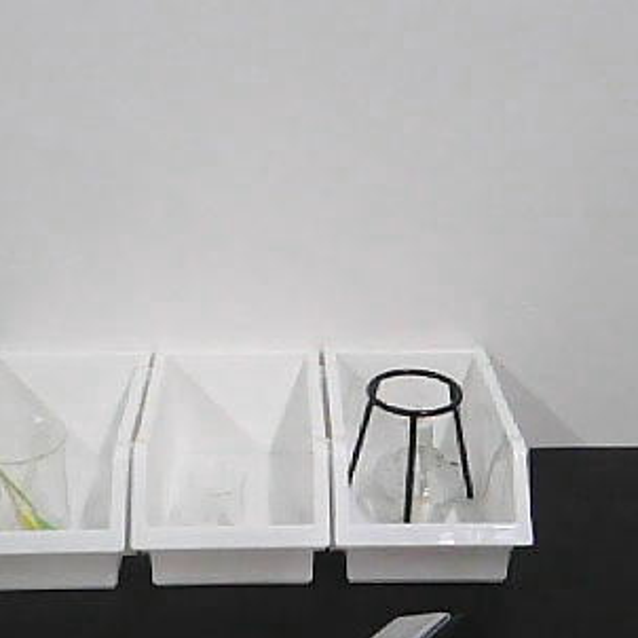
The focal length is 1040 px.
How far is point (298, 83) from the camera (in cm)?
88.9
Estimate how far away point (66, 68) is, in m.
0.879
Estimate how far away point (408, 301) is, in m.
0.971
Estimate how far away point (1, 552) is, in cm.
80.4
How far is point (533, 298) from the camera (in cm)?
97.2
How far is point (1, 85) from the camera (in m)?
0.887
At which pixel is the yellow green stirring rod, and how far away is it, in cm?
(32, 518), 89.9 cm
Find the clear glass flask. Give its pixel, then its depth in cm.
(438, 489), 91.7 cm
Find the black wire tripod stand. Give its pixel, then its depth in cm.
(372, 389), 98.8 cm
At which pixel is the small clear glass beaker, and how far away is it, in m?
(216, 508), 0.922 m
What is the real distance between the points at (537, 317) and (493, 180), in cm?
14.1
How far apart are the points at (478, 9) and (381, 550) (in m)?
0.454
